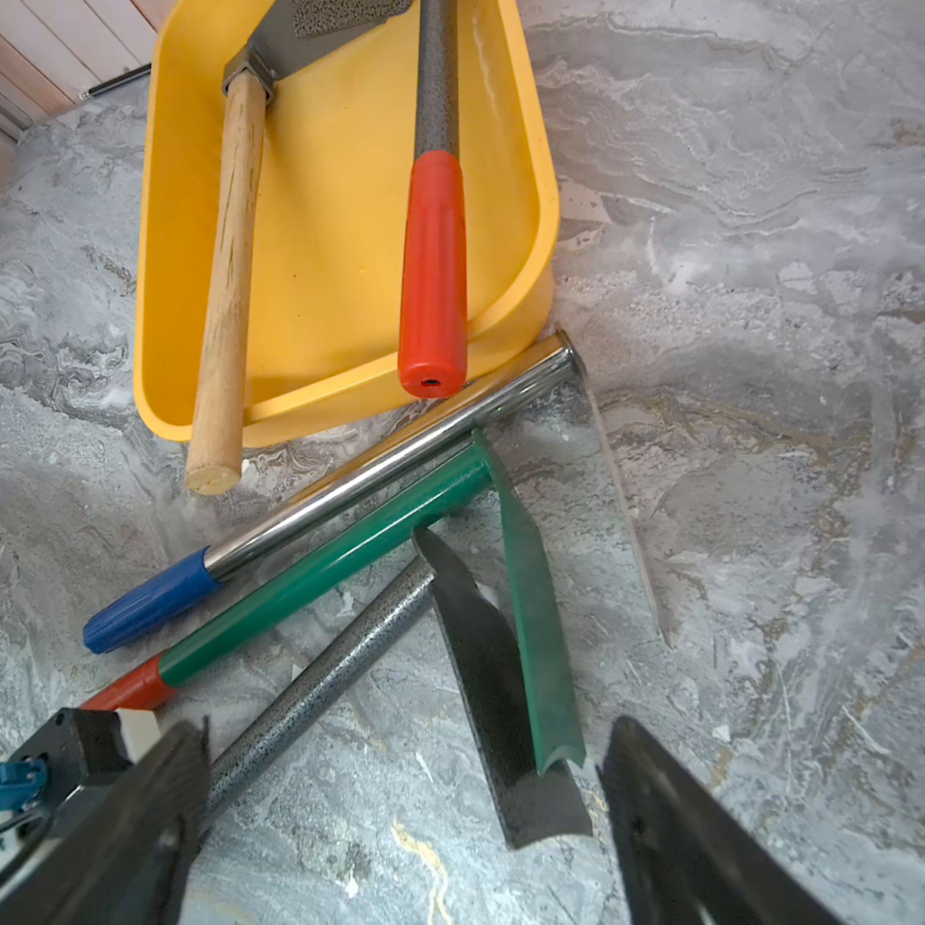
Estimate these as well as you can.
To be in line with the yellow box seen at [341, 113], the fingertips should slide 2 inches left.
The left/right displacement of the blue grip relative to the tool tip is 6 inches left.
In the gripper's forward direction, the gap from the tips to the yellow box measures 15 inches.
